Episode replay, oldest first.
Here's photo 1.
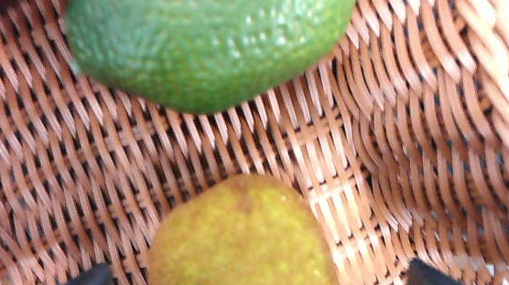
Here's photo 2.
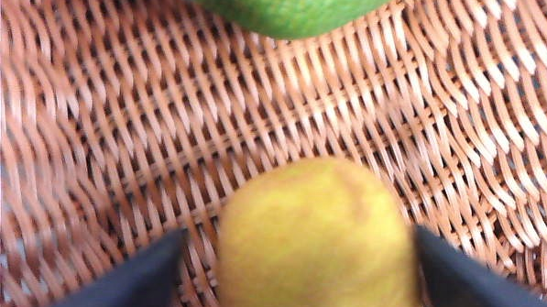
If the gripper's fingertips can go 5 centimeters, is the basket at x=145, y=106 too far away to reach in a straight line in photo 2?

yes

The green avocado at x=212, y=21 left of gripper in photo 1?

yes

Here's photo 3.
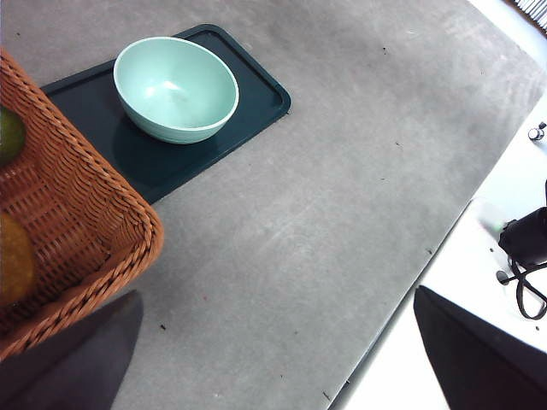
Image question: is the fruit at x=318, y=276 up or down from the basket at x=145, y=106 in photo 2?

down

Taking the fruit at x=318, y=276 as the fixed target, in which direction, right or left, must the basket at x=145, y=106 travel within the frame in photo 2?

right

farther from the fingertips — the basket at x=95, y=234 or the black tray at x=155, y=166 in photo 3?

black tray

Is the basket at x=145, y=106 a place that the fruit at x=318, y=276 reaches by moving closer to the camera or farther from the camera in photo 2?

farther

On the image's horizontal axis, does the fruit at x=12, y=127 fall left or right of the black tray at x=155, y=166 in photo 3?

left

